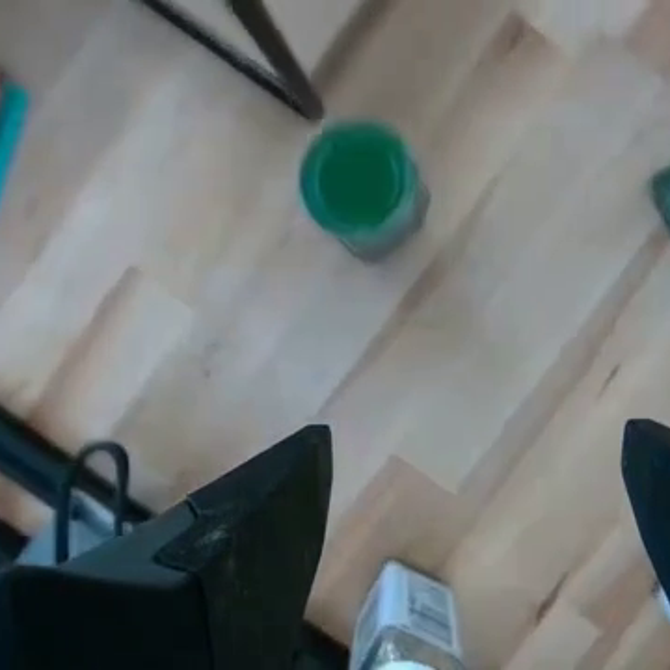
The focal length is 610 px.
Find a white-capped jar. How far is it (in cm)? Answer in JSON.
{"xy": [402, 624], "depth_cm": 27.6}
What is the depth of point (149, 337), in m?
0.33
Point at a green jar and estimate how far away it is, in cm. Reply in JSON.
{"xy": [360, 179], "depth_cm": 21.8}
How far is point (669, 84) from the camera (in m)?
0.32
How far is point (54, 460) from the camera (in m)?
0.33
